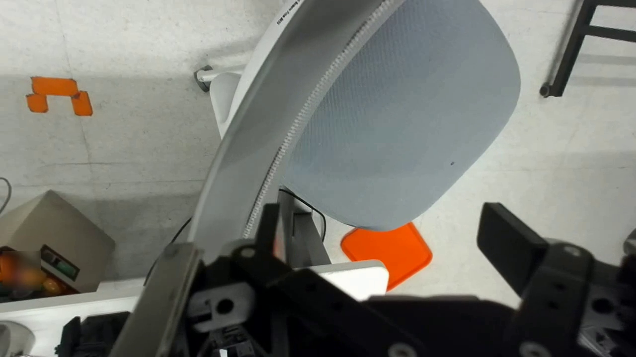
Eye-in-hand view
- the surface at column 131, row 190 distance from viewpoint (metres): 1.185
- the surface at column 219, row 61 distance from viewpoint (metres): 1.072
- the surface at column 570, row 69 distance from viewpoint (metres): 1.318
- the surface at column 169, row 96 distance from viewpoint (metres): 1.082
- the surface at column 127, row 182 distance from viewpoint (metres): 1.169
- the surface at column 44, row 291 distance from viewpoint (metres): 1.065
